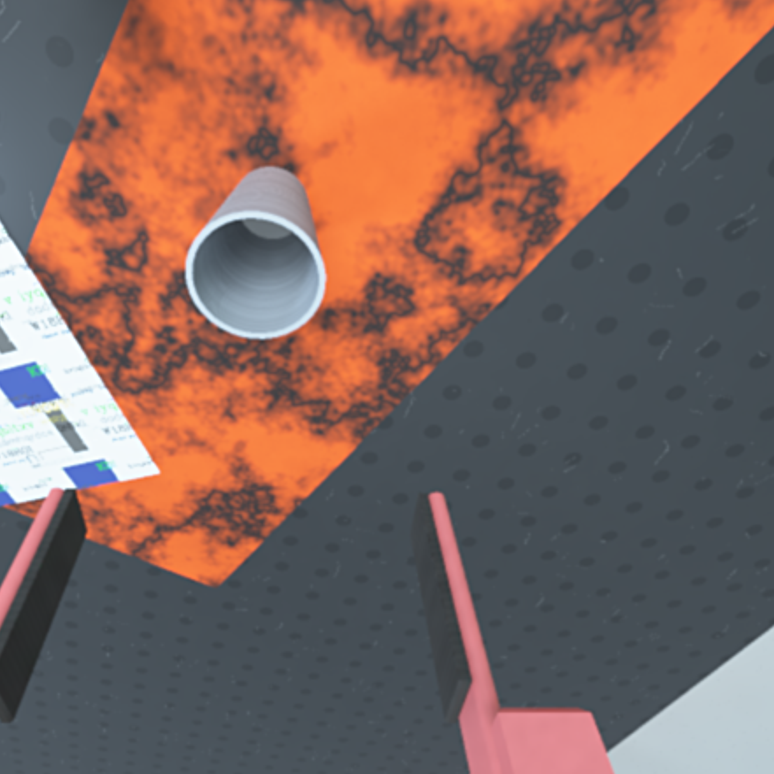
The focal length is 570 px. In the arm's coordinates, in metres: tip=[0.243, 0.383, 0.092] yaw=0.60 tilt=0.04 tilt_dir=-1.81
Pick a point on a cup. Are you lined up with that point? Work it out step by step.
Cup: pixel (258, 258)
Spot straight below the gripper: (288, 223)
Offset right in the picture: about -0.022 m
Offset up in the picture: about -0.053 m
Picture right, in the arm's axes = (cos(yaw), sin(yaw)) = (cos(0.60), sin(0.60)) = (0.825, 0.565)
Picture up, in the arm's axes = (-sin(yaw), cos(yaw)) = (-0.565, 0.825)
Move = offset right * picture right + offset up * picture up = -0.022 * (0.825, 0.565) + (-0.053) * (-0.565, 0.825) = (0.012, -0.056) m
New position = tip + move = (0.243, 0.383) + (0.012, -0.056) = (0.255, 0.327) m
Distance to move = sqrt(0.012^2 + (-0.056)^2) = 0.057 m
Lined up (within 0.02 m)? 0.057 >= 0.02, so no
